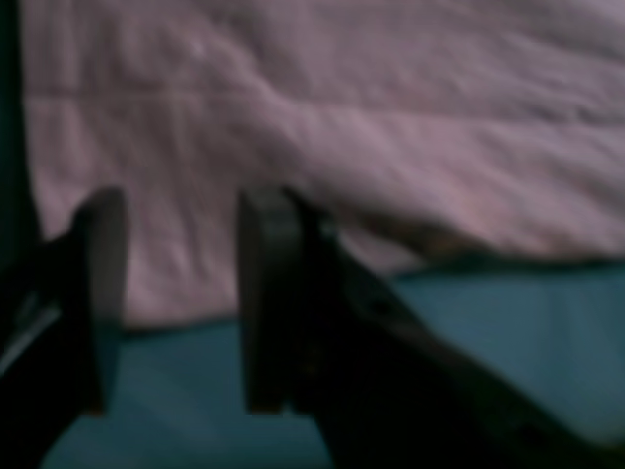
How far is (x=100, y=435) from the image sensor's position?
15.3cm

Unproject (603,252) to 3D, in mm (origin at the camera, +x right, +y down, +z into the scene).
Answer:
(132, 10, 279)

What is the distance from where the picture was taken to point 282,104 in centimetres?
21.2

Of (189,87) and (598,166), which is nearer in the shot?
(189,87)

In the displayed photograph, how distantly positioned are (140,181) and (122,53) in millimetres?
48

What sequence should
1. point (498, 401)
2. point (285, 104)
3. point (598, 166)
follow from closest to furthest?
point (498, 401), point (285, 104), point (598, 166)

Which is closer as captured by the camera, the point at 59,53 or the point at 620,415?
the point at 59,53

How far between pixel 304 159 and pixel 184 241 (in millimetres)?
60

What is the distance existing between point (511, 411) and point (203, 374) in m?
0.13

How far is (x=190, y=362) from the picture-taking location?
0.17 meters

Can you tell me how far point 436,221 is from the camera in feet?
0.77

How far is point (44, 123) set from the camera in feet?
0.54

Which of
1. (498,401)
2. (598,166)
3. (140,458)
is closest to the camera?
(498,401)

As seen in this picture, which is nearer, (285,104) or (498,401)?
(498,401)

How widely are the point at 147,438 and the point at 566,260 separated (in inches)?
8.04

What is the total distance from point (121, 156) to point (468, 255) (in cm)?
14.8

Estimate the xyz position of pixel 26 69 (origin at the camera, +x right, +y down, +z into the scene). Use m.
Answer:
(-0.096, -0.057, 0.166)

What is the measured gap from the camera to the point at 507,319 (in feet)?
0.80

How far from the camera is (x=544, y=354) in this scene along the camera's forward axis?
0.817 ft

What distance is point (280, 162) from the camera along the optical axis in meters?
0.20

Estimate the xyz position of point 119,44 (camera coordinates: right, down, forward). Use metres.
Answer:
(-0.069, -0.069, 0.184)

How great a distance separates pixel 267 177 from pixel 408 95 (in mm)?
79

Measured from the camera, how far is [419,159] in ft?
0.78
